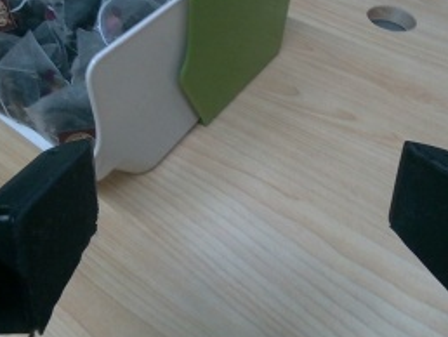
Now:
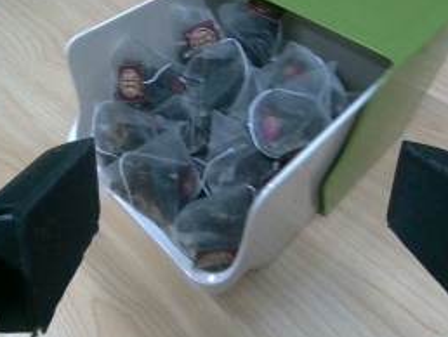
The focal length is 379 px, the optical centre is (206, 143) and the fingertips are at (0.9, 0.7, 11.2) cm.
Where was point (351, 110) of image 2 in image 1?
out of view
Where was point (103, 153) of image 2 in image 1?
out of view
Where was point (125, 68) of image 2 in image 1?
out of view
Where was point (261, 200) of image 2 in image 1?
[91, 66]
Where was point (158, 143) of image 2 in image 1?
[20, 52]
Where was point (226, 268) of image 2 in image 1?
[94, 152]
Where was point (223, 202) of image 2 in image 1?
[82, 91]
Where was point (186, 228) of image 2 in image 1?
[48, 116]
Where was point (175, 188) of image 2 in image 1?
[39, 89]
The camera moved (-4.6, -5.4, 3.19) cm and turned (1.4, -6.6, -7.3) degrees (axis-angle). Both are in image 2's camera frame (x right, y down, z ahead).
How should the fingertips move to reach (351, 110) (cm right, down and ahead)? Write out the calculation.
In image 1: out of view, so can't triangulate
Estimated depth ≈ 16.1 cm
Right of the camera = (x - centre x) * depth / focal length = (351 - 206) * 16.1 / 379 = 6.2 cm
Down from the camera = (y - centre y) * depth / focal length = (110 - 143) * 16.1 / 379 = -1.4 cm
Offset = (right, down, depth) - fingertips = (6.2, -1.4, 16.1) - (0.9, 0.7, 11.2) = (5.3, -2.1, 4.9) cm
Between the fingers? no
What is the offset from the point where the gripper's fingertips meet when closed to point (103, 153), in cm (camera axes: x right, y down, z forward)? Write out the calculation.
In image 1: out of view, so can't triangulate
Estimated depth ≈ 19.7 cm
Right of the camera = (x - centre x) * depth / focal length = (103 - 206) * 19.7 / 379 = -5.4 cm
Down from the camera = (y - centre y) * depth / focal length = (153 - 143) * 19.7 / 379 = 0.5 cm
Offset = (right, down, depth) - fingertips = (-5.4, 0.5, 19.7) - (0.9, 0.7, 11.2) = (-6.3, -0.2, 8.5) cm
Between the fingers? no
